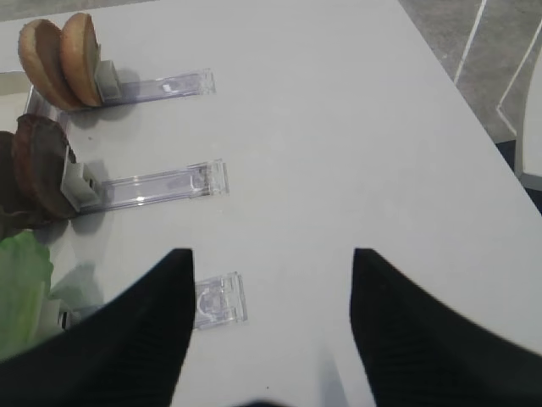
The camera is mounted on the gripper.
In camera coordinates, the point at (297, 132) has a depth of 0.438 m.
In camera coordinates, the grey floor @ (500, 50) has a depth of 1.731 m.
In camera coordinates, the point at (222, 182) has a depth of 0.405 m.
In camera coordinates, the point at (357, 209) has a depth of 0.379 m.
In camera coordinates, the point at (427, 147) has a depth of 0.418 m.
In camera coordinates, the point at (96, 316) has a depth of 0.081 m.
